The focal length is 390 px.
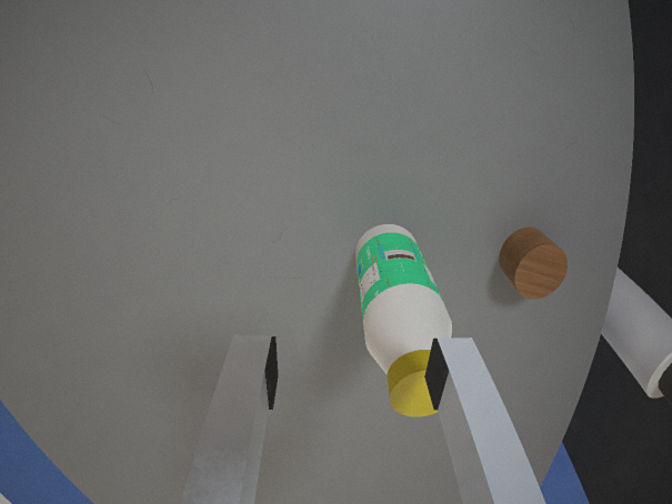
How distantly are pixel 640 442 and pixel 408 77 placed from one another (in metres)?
0.82

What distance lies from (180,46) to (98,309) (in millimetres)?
234

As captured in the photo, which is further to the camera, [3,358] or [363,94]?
[3,358]

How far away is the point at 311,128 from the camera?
238 millimetres

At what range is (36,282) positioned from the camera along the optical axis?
0.29 m

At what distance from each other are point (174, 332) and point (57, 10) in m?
0.28

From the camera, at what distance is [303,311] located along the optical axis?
0.982ft

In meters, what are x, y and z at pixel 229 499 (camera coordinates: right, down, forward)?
(-0.020, 0.048, 0.062)

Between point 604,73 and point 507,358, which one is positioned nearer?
point 604,73

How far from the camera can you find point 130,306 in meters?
0.30

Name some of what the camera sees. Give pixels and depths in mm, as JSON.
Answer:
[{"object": "bottle", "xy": [400, 313], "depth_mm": 178}, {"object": "cylinder", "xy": [533, 263], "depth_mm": 248}]

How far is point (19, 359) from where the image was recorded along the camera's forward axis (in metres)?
0.33

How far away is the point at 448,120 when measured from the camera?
9.29 inches

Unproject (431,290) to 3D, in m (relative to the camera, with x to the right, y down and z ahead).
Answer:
(0.050, 0.020, 0.195)

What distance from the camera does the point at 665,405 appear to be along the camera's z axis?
47.9 cm

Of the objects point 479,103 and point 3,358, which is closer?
point 479,103

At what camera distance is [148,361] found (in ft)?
1.06

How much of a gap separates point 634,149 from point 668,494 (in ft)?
2.10
